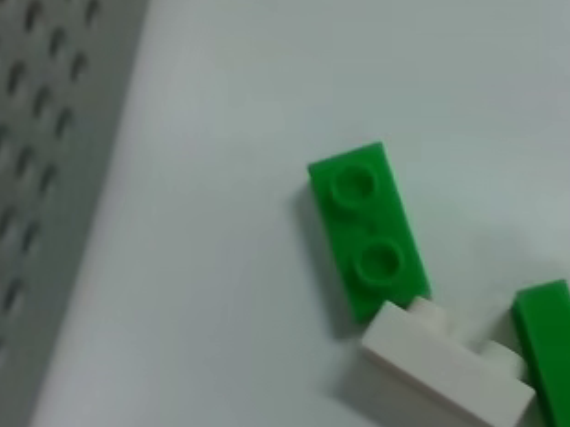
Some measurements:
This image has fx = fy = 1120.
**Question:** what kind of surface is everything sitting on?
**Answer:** a plain, whitish surface

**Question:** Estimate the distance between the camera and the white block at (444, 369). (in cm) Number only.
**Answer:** 20.2

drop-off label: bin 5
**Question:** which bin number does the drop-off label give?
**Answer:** bin 5

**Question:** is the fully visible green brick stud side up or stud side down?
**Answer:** stud side up

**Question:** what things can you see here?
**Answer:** two green toy bricks, a white toy brick, and part of something grey with small dimples or holes.

